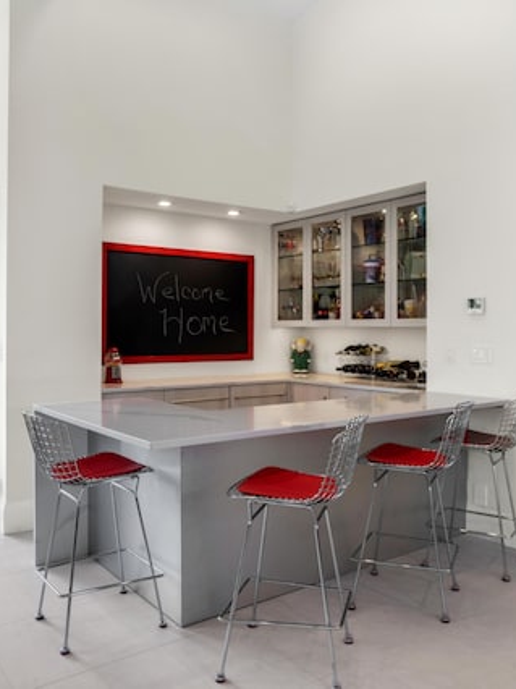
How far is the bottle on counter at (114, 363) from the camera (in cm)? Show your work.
Edge pixels: (112, 346), (112, 384)
Actual size ~ 29.9 cm
Apparent size = 384 - 346 = 38 px
Focal length ~ 630 px
Depth = focal length * actual size / apparent size = 630 * 29.9 / 38 = 495.7 cm
